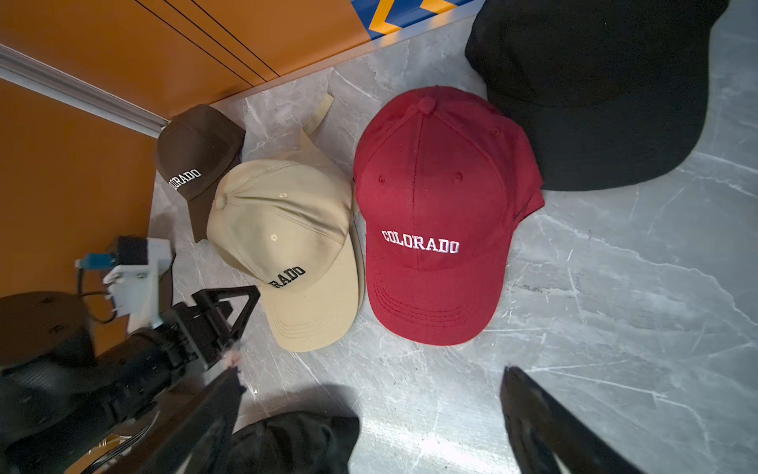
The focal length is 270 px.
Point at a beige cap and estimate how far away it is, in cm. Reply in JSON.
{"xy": [280, 221], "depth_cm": 31.6}
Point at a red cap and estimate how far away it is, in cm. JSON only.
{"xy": [448, 178], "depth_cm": 22.5}
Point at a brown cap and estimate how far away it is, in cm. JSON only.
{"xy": [201, 139], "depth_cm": 46.4}
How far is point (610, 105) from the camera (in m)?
0.252
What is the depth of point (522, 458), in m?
0.083
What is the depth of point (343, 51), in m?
0.471
